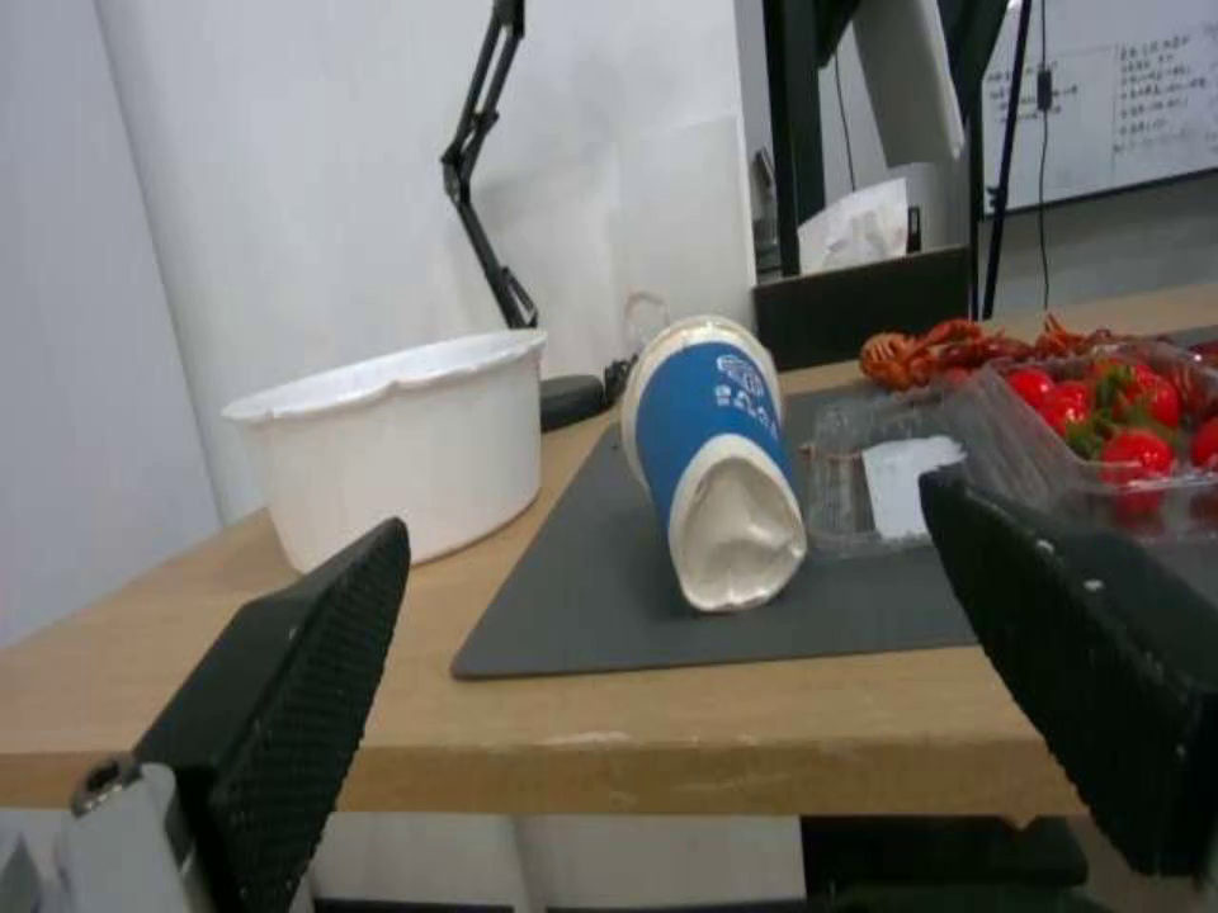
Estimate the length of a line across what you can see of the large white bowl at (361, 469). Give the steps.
Physical size ≈ 18.2 cm
Opposite edges: (266, 495), (538, 422)
Size in the image = √((538 − 266)² + (495 − 422)²) = 282 px
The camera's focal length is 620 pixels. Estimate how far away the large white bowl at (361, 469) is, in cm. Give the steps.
Depth = focal length × physical size ÷ size in the image = 620 × 18.2 ÷ 282 = 40.0 cm
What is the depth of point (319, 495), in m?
0.38
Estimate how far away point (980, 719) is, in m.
0.19
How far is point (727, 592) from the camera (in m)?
0.27
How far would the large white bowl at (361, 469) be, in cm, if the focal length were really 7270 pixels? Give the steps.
Depth = focal length × physical size ÷ size in the image = 7270 × 18.2 ÷ 282 = 469.2 cm
